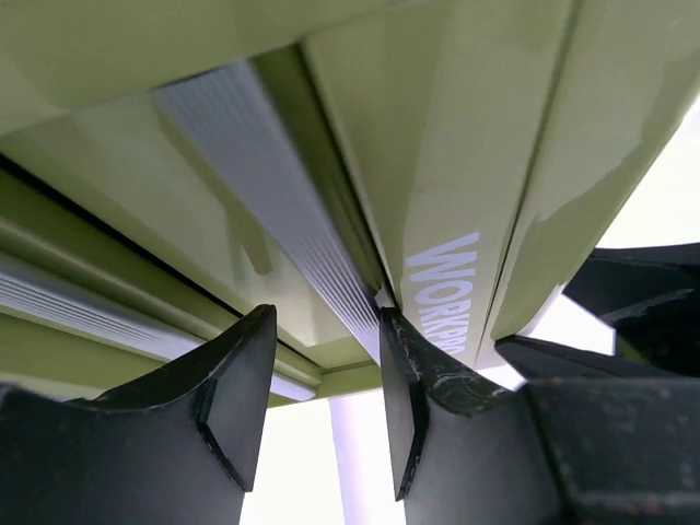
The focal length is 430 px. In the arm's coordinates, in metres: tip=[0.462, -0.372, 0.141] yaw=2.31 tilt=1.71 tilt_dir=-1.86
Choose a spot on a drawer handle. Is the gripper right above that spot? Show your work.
Drawer handle: at (284, 230)
Going straight down, the gripper lands at: (62, 377)
Error right in the image ≈ -0.043 m, after correcting for the viewing angle (in raw pixels, the point is right of the landing spot)
Error up in the image ≈ -0.054 m, after correcting for the viewing angle (in raw pixels, the point is above the landing spot)
Image right, in the arm's axes = (cos(yaw), sin(yaw)) = (cos(2.31), sin(2.31)) = (-0.674, 0.739)
Image up, in the arm's axes = (-sin(yaw), cos(yaw)) = (-0.739, -0.674)
Move = error right × image right + error up × image up = -0.043 × (-0.674, 0.739) + (-0.054) × (-0.739, -0.674) = (0.069, 0.005) m
Target = tip + move = (0.462, -0.372) + (0.069, 0.005) = (0.531, -0.367) m
Length of the move = √(0.069² + 0.005²) = 0.069 m
Lined up (within 0.02 m)? 0.069 ≥ 0.02, so no
